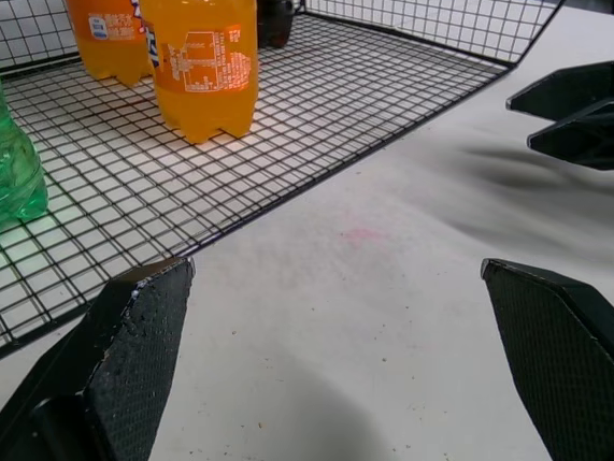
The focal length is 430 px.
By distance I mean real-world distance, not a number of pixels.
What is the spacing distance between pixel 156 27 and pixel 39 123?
0.374 feet

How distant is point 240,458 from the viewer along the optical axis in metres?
0.117

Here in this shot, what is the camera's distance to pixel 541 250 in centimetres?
19.0

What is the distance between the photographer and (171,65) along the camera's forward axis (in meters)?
0.219

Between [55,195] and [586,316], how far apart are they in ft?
0.735

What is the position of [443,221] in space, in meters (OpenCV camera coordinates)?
(0.066, -0.004, 0.204)

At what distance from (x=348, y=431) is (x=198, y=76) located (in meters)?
0.183

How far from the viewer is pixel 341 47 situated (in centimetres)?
40.1

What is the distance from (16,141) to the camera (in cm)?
17.5

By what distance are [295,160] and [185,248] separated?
0.089 metres

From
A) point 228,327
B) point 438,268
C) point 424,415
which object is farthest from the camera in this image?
point 438,268

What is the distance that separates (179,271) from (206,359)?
0.058 m

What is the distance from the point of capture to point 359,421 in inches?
5.01

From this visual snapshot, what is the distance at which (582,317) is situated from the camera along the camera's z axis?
0.225ft

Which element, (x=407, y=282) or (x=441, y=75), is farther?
(x=441, y=75)

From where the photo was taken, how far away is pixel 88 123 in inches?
10.45

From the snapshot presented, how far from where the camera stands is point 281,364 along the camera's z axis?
0.141 meters

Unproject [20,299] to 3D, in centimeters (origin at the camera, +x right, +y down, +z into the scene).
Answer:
(-11.0, 2.7, 15.8)

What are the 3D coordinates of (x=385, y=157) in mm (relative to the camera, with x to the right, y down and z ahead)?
(46, -43, 249)

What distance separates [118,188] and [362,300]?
137mm

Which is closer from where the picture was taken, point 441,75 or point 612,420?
point 612,420

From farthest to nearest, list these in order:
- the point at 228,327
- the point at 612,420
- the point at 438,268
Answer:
the point at 438,268 > the point at 228,327 > the point at 612,420

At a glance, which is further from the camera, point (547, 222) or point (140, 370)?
point (547, 222)
